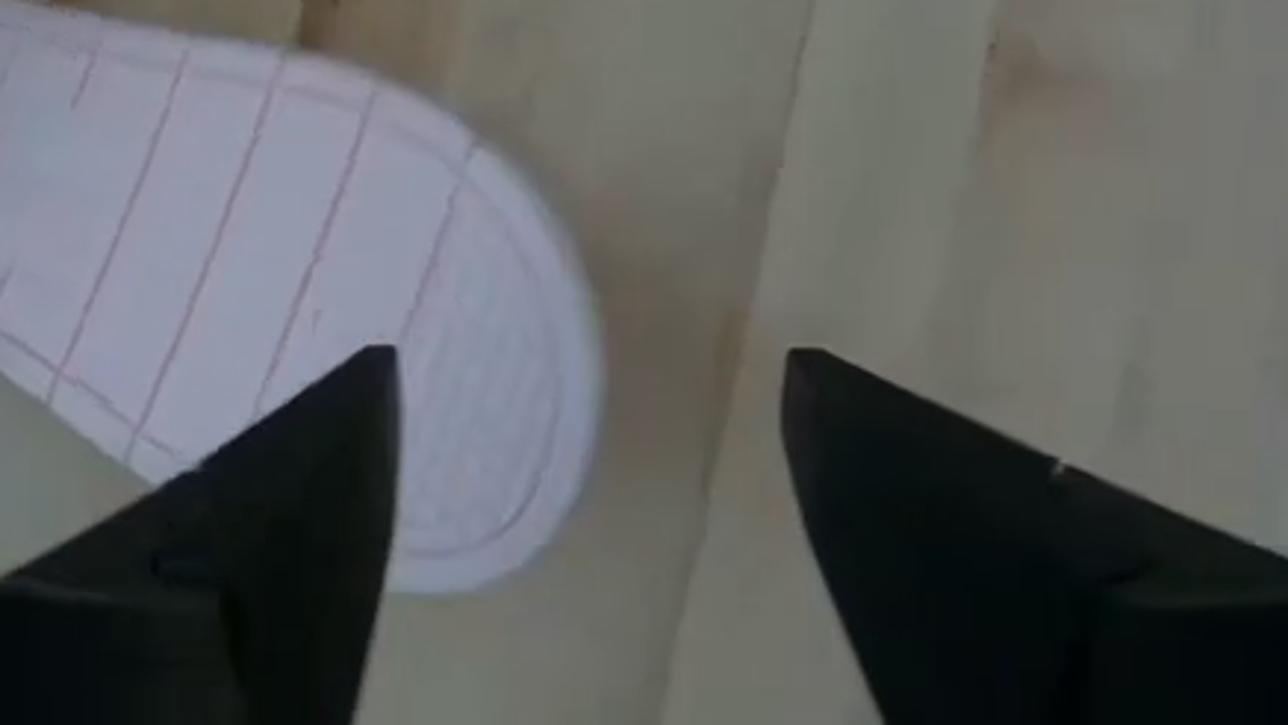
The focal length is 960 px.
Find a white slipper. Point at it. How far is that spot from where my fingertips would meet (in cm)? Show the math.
Where the fingertips would meet: at (595, 403), depth ≈ 11.0 cm
White slipper: at (178, 213), depth ≈ 20.7 cm
Ahead = object depth - fingertip depth = 20.7 - 11.0 = 9.7 cm
Right of the fingertips ≈ -8.2 cm
Down from the fingertips ≈ -2.4 cm
Total distance = √(ahead² + right² + down²) = √(9.7² + (-8.2)² + (-2.4)²) = 12.9 cm
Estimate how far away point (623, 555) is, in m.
0.25
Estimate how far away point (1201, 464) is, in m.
0.23
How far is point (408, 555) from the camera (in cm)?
18.5
